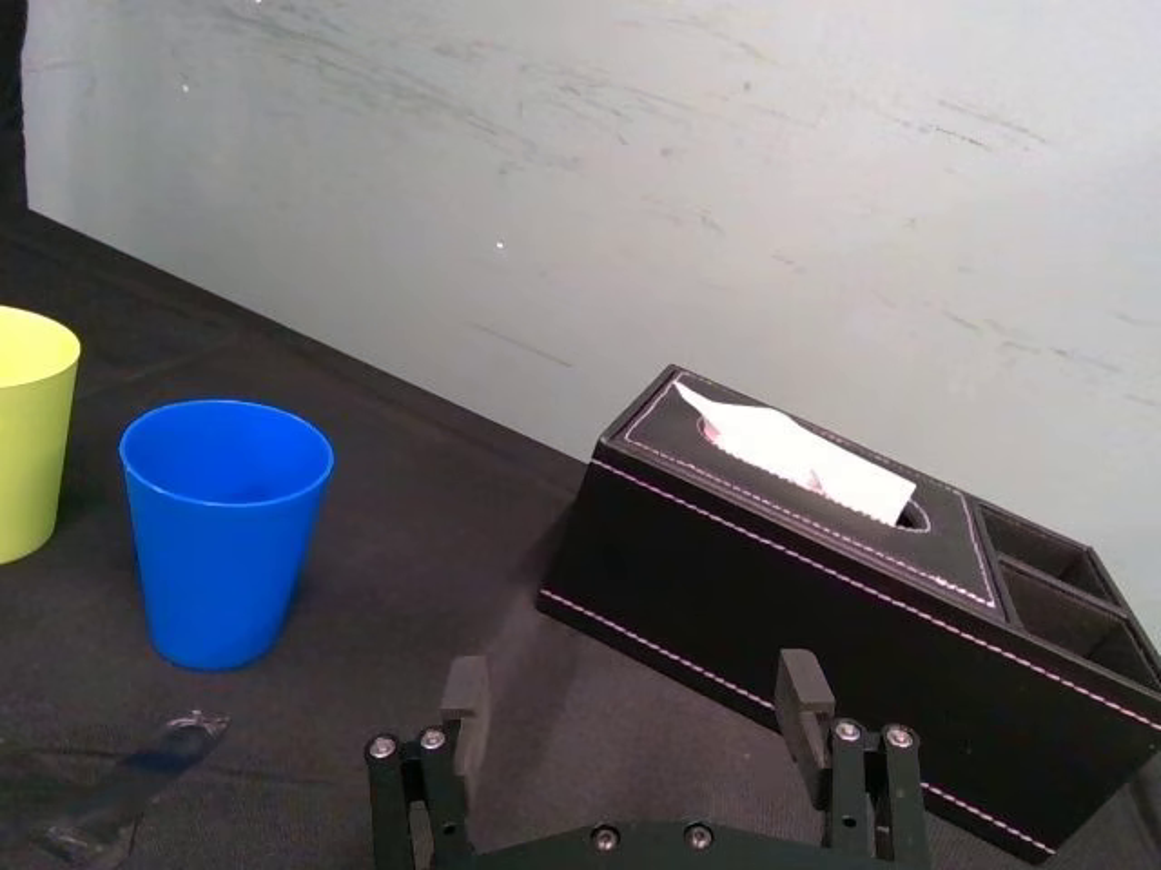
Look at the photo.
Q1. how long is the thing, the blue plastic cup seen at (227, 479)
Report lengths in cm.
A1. 9.5 centimeters

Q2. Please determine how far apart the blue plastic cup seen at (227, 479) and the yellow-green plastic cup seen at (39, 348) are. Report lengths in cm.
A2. 8.7 centimeters

